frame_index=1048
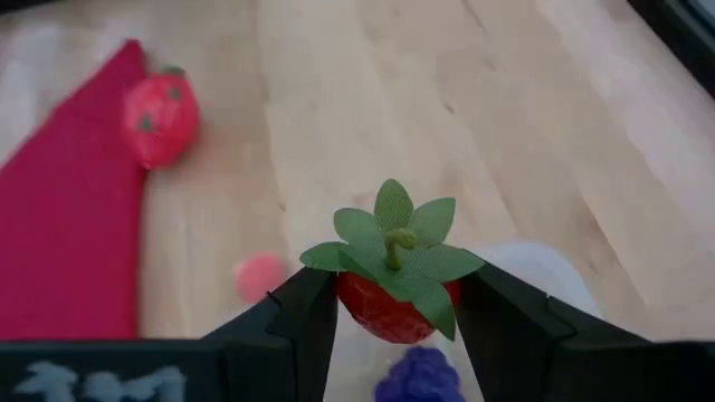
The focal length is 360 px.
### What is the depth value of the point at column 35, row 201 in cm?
About 26.4 centimetres.

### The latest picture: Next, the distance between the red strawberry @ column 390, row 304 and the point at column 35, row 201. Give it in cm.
About 30.8 centimetres.

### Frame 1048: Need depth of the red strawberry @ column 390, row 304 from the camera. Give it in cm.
About 8.1 centimetres.

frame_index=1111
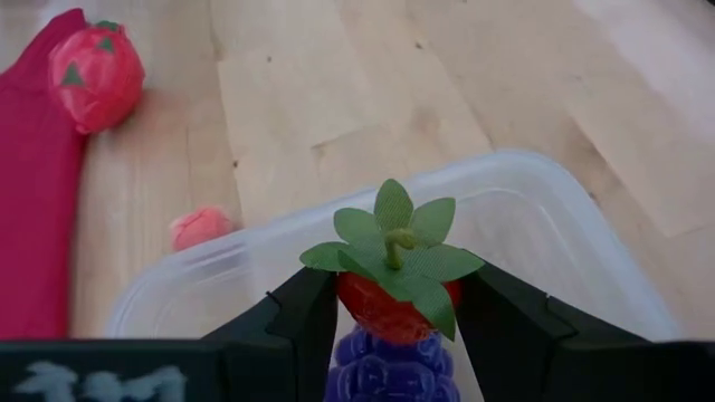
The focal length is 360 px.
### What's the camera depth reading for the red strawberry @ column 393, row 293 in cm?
About 8.0 centimetres.

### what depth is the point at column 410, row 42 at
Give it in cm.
About 23.7 centimetres.

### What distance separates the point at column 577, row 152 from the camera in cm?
About 18.6 centimetres.

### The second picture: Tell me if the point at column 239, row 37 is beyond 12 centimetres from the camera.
Yes.

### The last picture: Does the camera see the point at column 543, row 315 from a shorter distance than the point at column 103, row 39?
Yes.

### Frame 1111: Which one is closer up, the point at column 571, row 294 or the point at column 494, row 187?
The point at column 494, row 187.

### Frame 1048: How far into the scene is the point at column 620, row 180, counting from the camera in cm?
About 22.5 centimetres.

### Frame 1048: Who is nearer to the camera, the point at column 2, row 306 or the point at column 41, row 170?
The point at column 2, row 306.

